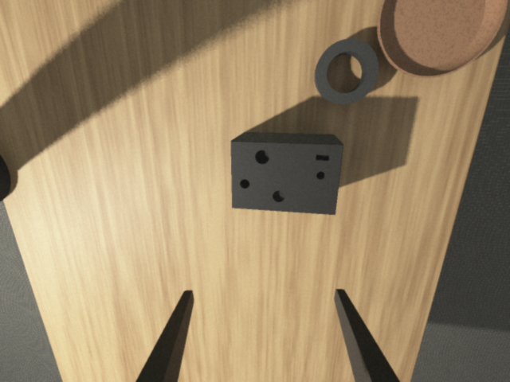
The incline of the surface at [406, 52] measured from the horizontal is 0 degrees.
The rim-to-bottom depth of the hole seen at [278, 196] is 4 mm.
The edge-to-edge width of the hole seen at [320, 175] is 7 mm.
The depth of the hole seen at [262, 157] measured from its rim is 6 mm.
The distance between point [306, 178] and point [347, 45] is 113 mm.
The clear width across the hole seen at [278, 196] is 10 mm.
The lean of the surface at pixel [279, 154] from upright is 90 degrees.
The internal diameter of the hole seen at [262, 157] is 11 mm.
